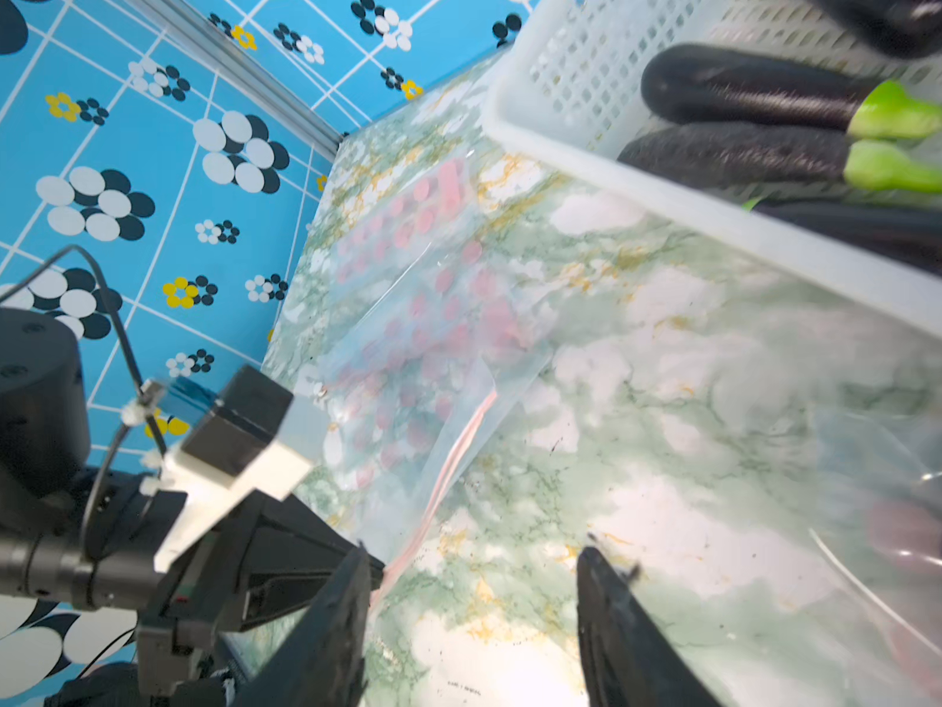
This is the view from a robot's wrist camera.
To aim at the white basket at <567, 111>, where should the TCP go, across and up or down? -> 7.7 cm right, 10.3 cm up
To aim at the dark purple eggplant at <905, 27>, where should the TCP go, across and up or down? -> 21.7 cm right, 13.3 cm up
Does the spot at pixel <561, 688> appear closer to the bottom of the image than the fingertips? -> yes
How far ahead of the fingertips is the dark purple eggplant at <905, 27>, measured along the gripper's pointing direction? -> about 17.8 cm
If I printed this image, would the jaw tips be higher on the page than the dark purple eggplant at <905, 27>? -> no
